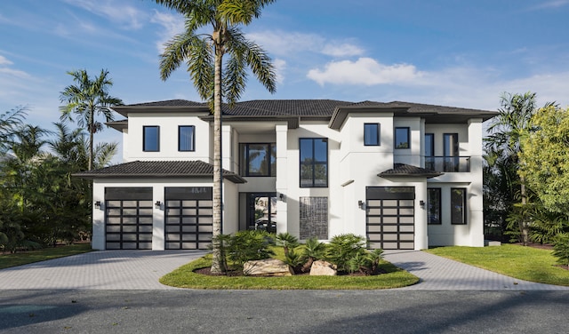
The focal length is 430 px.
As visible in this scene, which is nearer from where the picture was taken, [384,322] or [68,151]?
[384,322]

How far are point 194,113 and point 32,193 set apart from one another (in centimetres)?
853

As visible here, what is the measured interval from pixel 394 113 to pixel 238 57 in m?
9.73

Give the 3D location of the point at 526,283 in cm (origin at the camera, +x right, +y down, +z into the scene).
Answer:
(651, 314, 1148)

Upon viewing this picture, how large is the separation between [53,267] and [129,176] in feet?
21.1

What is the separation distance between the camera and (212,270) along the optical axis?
13070 millimetres

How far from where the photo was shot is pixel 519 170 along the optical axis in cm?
2322

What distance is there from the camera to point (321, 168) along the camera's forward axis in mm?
24156

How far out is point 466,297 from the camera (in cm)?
973

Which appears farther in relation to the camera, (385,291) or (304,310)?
(385,291)

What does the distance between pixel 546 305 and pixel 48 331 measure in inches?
377

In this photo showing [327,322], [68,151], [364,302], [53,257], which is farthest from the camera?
[68,151]

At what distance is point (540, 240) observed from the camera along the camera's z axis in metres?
23.2

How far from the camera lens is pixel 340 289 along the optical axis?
35.0ft

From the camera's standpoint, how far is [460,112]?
22.4m

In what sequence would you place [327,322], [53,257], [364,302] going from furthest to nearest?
[53,257]
[364,302]
[327,322]

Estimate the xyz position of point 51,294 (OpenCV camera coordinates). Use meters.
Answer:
(-5.54, 3.03, 10.15)

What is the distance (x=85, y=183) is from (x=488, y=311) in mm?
22244

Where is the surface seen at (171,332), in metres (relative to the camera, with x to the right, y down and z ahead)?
(-1.84, 2.69, 6.94)

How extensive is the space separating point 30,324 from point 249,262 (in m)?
6.51

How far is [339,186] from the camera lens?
2377 cm

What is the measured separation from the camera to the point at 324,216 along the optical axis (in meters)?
23.9
